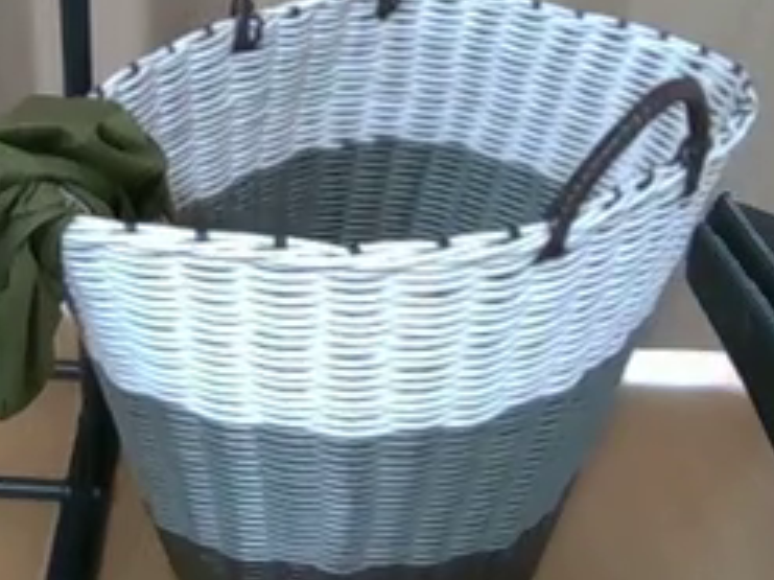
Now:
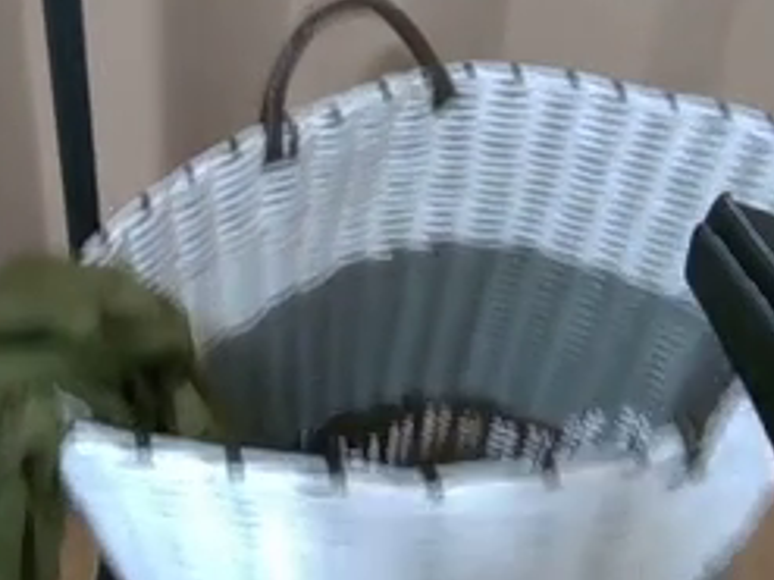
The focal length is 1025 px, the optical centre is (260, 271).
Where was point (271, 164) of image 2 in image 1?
[239, 48]
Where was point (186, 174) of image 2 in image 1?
[167, 46]
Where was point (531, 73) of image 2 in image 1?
out of view
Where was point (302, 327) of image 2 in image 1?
[262, 201]
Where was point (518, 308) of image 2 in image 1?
[450, 199]
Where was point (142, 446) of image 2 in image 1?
[128, 225]
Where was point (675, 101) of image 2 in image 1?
[583, 17]
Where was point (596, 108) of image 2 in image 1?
[518, 15]
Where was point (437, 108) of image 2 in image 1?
[382, 14]
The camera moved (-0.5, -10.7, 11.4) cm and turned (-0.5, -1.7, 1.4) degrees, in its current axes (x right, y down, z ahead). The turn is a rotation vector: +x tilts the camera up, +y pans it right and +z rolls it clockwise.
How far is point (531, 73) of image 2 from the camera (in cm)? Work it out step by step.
In image 1: out of view, so can't triangulate
Depth by eye ≈ 68.9 cm
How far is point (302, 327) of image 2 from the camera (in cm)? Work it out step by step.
In image 1: (262, 201)
Lens distortion: small
Without the rotation = (262, 201) rotated by (0.5, 1.7, -1.4) degrees = (291, 192)
Shift in y = 192 - 327 = -135 px
Pixels from centre = 192 - 271 = -79 px
Depth = (focal length * move down - pixels from centre * move ahead) / shift = (1025 * (-10.7) - (-79) * 11.4) / (-135) = (-10967.5 - (-900.6)) / (-135) = -10066.9 / (-135) = 74.6 cm
